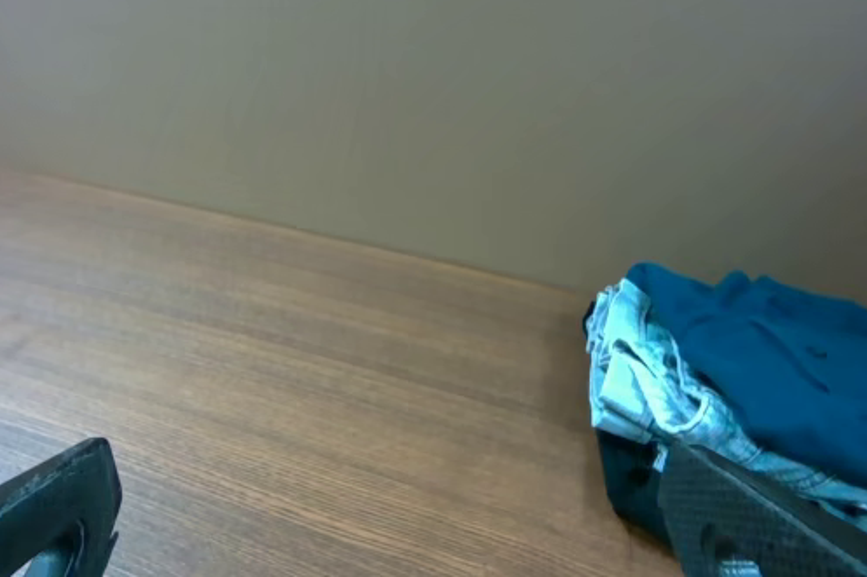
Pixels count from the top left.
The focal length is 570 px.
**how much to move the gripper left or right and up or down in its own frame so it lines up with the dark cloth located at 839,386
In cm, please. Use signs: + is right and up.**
[25.9, -13.4]

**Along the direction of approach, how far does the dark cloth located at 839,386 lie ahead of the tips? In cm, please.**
20.2

